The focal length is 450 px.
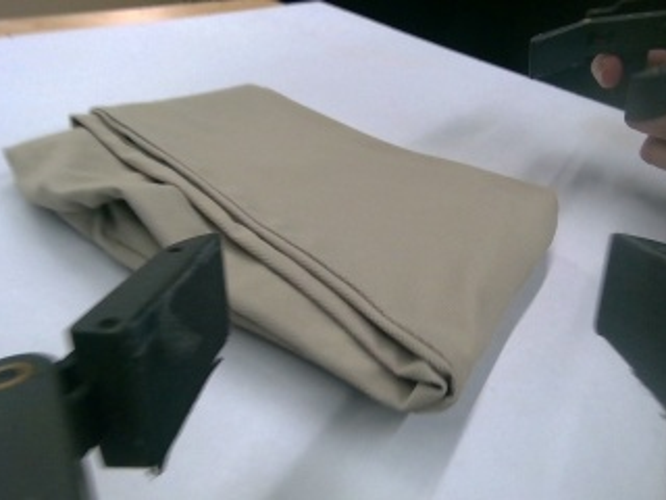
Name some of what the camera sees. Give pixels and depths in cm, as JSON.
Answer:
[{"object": "cloth", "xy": [323, 198], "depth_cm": 23.7}]

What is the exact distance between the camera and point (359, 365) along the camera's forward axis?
0.151 m

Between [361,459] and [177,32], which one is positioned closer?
[361,459]

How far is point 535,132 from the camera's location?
0.393 meters

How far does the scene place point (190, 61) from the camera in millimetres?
392

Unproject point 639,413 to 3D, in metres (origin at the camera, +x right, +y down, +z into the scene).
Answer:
(0.130, 0.069, 0.181)

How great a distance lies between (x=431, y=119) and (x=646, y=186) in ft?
0.596

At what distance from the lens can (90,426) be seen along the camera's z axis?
66 mm

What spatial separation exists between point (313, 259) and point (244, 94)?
205mm

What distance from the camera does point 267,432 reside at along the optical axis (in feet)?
0.505

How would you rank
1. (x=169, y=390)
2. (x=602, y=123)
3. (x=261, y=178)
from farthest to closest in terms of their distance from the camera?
(x=602, y=123), (x=261, y=178), (x=169, y=390)

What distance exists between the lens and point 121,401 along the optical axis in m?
0.066

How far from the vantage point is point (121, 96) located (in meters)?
0.322

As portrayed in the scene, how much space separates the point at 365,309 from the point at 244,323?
4.7 cm

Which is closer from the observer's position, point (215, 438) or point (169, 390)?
point (169, 390)

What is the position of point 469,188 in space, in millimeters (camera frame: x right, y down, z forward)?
(79, -36, 256)

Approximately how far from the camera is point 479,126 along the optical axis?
38.5 centimetres

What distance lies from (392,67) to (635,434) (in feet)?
1.303
